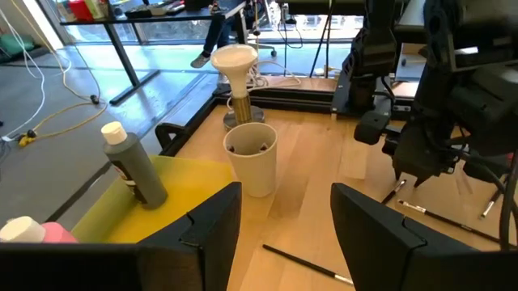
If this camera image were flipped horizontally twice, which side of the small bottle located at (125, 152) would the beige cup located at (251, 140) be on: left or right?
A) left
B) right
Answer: B
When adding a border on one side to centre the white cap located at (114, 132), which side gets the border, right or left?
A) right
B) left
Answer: B
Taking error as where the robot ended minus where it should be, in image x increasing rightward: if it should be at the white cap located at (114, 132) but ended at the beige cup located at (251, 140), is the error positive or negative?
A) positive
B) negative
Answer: A
